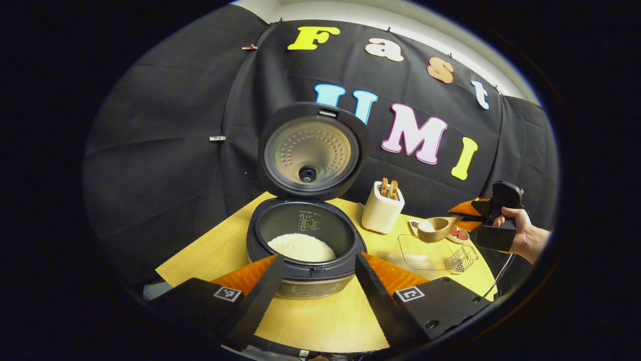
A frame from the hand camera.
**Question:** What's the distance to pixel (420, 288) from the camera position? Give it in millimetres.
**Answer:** Somewhere near 60 mm.

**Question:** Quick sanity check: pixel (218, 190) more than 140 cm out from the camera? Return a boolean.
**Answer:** false

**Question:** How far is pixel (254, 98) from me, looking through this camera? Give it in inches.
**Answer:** I'd estimate 30.0 in.

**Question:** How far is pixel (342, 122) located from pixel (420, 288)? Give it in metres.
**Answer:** Approximately 0.295 m.

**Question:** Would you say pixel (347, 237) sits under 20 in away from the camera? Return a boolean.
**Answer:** true

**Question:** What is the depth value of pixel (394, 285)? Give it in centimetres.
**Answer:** 7.7 cm, roughly.

